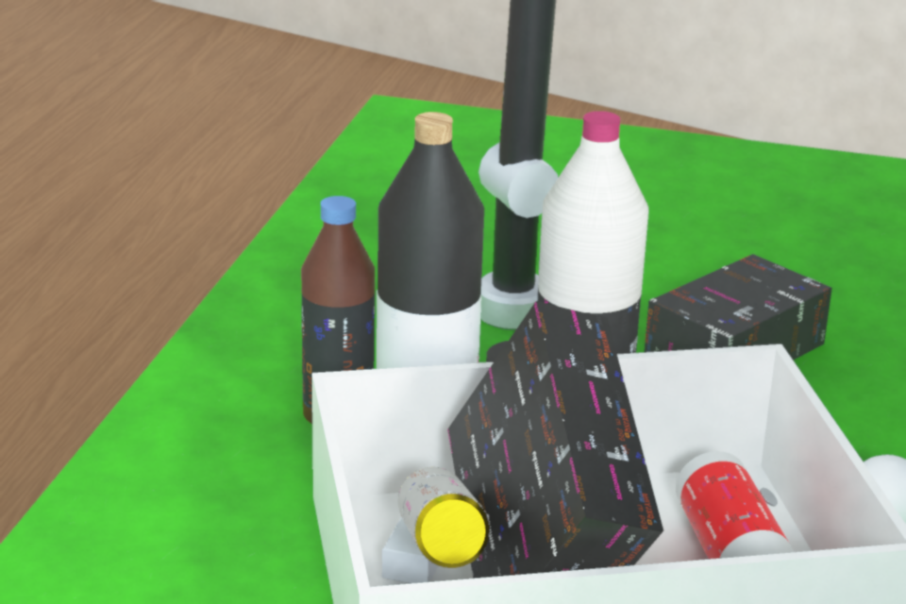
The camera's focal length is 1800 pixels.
What is the maximum extent of the bottle at (x=429, y=257)? ~0.21 m
How broad is the bottle at (x=429, y=257)? ~0.09 m
